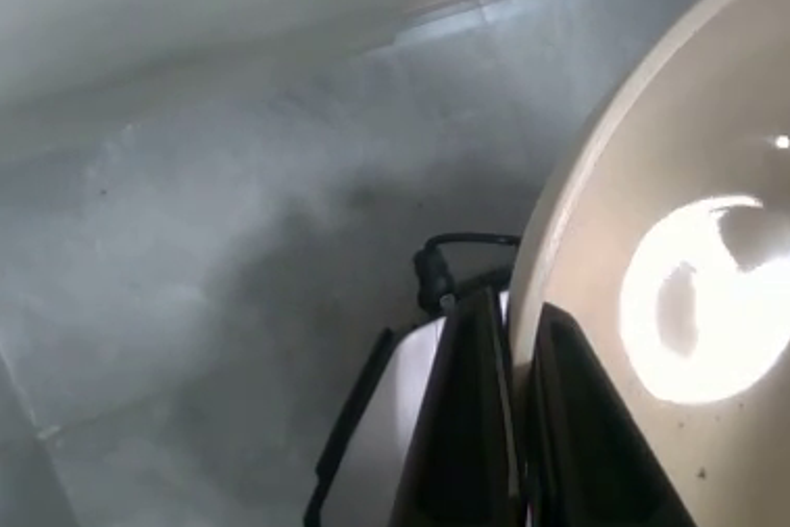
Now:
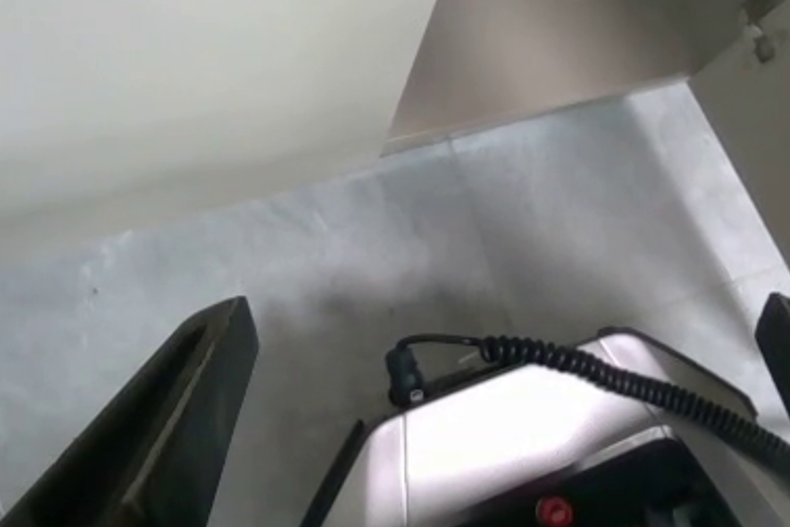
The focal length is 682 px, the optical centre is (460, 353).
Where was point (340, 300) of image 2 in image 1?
[365, 194]
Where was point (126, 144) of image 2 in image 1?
[104, 23]
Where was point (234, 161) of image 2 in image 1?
[234, 40]
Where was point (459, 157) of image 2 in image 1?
[490, 27]
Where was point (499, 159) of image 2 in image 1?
[535, 28]
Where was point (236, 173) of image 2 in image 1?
[238, 55]
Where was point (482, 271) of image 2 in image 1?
[517, 159]
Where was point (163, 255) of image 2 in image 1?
[172, 150]
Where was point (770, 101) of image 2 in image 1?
out of view
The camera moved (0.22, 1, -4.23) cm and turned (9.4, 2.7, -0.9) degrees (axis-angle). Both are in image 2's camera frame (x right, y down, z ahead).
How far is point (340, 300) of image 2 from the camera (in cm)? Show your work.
In image 1: (365, 194)
Lens distortion: small
With the camera's turn undone = (365, 194) rotated by (-9.4, -2.7, 0.9) degrees = (336, 306)
Shift in y = 306 - 300 = 6 px, too small to triangulate
Depth: about 73.4 cm
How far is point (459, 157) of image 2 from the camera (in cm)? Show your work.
In image 1: (490, 27)
Lens distortion: small
With the camera's turn undone = (490, 27) rotated by (-9.4, -2.7, 0.9) degrees = (461, 156)
Shift in x = 461 - 459 = 2 px, too small to triangulate
Depth: about 78.5 cm
